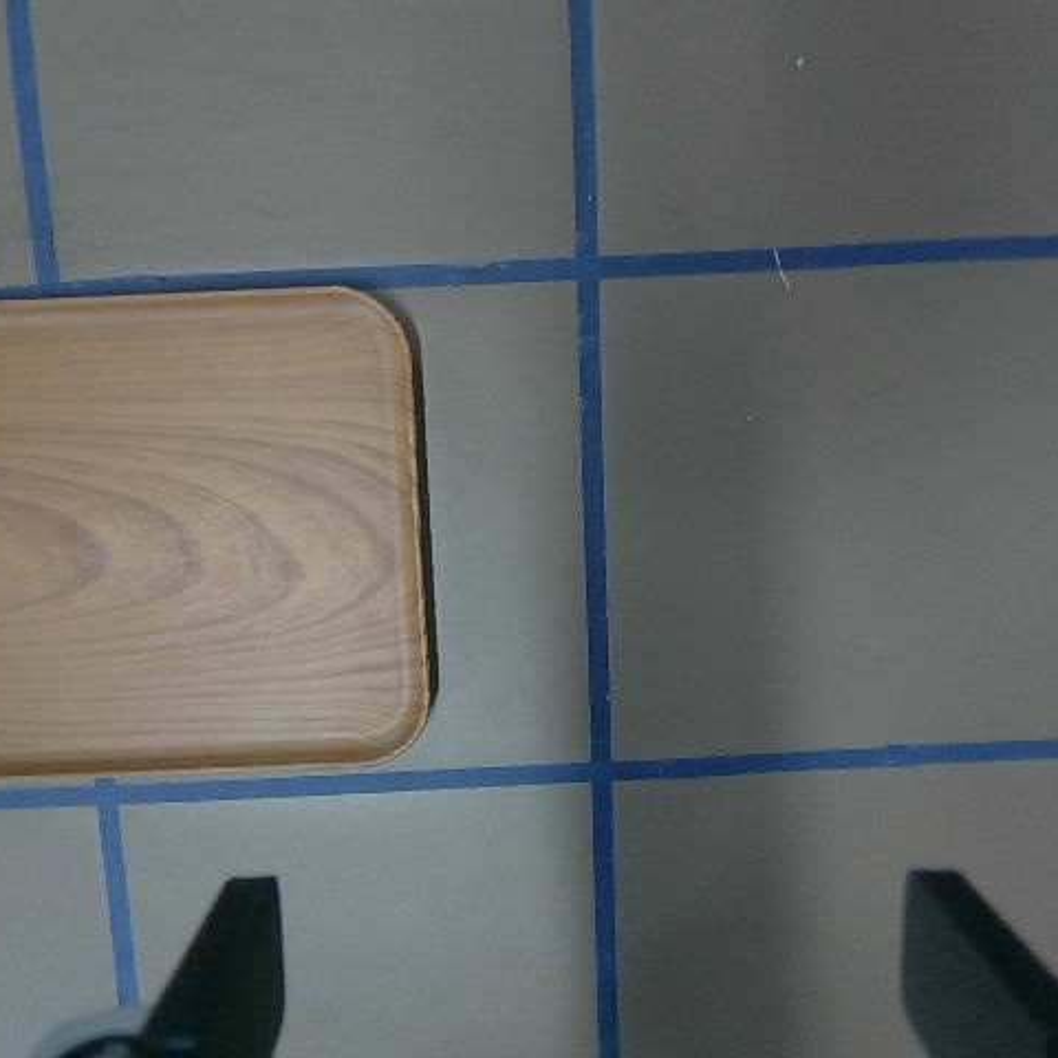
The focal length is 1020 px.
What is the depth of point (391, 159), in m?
0.46
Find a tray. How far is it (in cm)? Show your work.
Pixel: (111, 530)
Edges: (97, 297), (114, 771)
Apparent span = sqrt((114 - 97)^2 + (771 - 297)^2) = 474 px
True span ≈ 22.6 cm
Distance = focal length * true span / apparent span = 1020 * 22.6 / 474 = 48.6 cm
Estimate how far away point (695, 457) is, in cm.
47.9
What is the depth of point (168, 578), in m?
0.48
